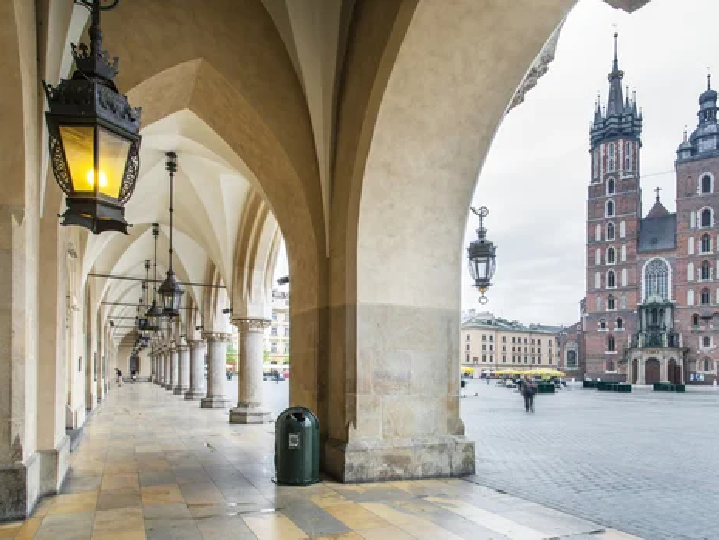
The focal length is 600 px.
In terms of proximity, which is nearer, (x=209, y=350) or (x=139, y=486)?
(x=139, y=486)

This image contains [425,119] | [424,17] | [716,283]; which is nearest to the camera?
[424,17]

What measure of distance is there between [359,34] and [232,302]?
9538mm

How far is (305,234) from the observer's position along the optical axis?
8925mm

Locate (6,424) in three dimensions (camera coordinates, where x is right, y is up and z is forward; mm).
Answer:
(-3327, -1462, 5747)

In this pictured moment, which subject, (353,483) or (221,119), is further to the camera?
(221,119)

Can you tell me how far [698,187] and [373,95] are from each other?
65400mm

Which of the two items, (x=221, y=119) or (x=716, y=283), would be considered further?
(x=716, y=283)

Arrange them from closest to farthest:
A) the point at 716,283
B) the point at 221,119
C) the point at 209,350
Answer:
the point at 221,119 < the point at 209,350 < the point at 716,283

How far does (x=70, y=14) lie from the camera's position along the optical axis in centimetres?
651

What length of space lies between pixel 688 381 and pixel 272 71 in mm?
62531

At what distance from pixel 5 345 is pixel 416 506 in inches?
170

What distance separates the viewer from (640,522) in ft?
18.9

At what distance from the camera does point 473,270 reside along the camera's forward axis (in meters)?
10.4

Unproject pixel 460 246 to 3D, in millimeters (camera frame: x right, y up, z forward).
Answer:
(1396, 321, 8198)

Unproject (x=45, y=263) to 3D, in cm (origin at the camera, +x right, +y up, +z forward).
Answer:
(-363, 7, 702)

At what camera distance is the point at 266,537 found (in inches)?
204

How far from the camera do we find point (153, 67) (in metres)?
7.79

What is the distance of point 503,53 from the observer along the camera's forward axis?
6832 mm

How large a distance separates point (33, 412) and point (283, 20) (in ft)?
18.3

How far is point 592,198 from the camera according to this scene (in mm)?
71902

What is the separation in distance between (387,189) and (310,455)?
3445mm

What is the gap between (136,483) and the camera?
7486mm
